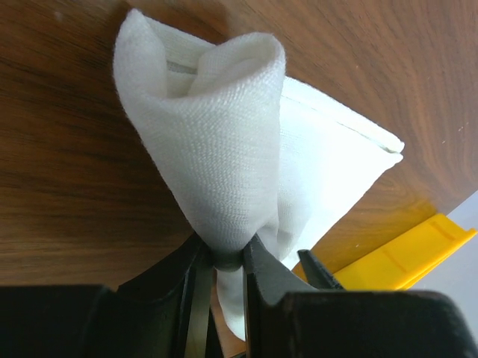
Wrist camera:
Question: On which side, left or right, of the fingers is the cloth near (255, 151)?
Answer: right

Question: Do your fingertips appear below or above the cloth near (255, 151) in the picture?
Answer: below

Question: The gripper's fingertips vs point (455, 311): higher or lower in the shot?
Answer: higher

